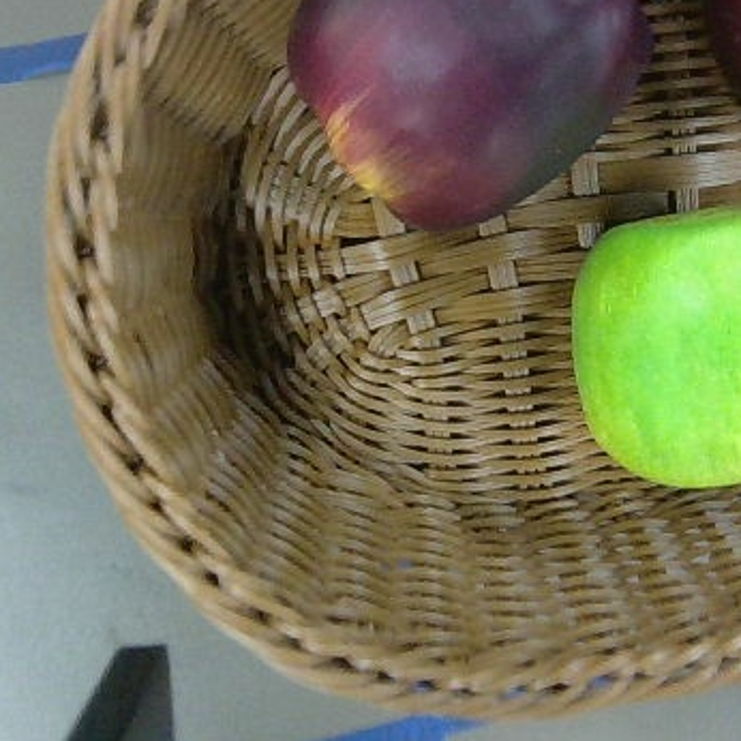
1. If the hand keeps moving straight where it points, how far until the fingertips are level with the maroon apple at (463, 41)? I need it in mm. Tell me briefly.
About 72 millimeters, forward only.
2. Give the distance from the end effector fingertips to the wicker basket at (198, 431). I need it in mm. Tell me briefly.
Around 121 millimeters, I'd say.
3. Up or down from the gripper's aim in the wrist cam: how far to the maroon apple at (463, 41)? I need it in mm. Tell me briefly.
110 millimeters up in the tool frame.
